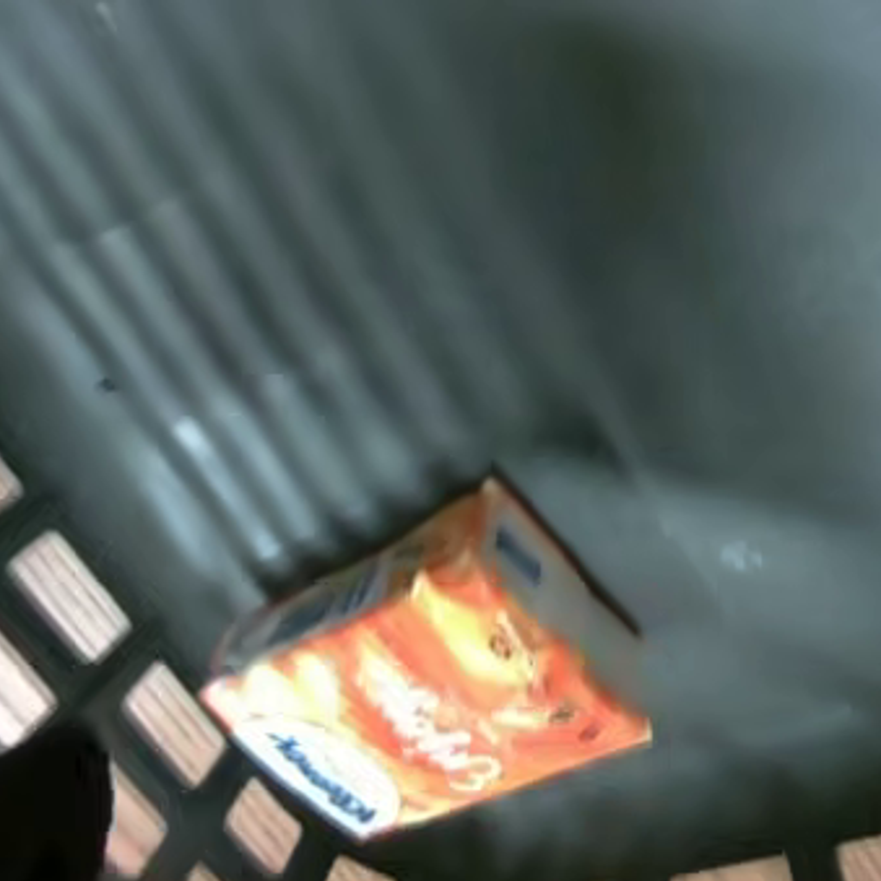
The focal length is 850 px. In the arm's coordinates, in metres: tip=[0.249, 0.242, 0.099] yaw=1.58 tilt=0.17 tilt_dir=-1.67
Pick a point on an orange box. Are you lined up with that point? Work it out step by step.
Orange box: at (419, 697)
Spot straight below the gripper: (558, 473)
Offset right in the image ≈ -0.020 m
Offset up in the image ≈ -0.033 m
Image right, in the arm's axes = (cos(yaw), sin(yaw)) = (cos(1.58), sin(1.58)) = (-0.009, 1.000)
Image up, in the arm's axes = (-sin(yaw), cos(yaw)) = (-1.000, -0.009)
Move = offset right × image right + offset up × image up = -0.020 × (-0.009, 1.000) + (-0.033) × (-1.000, -0.009) = (0.033, -0.020) m
New position = tip + move = (0.249, 0.242) + (0.033, -0.020) = (0.282, 0.222) m
Distance to move = √(0.033² + (-0.020)²) = 0.039 m
Lined up (within 0.02 m)? 0.039 ≥ 0.02, so no
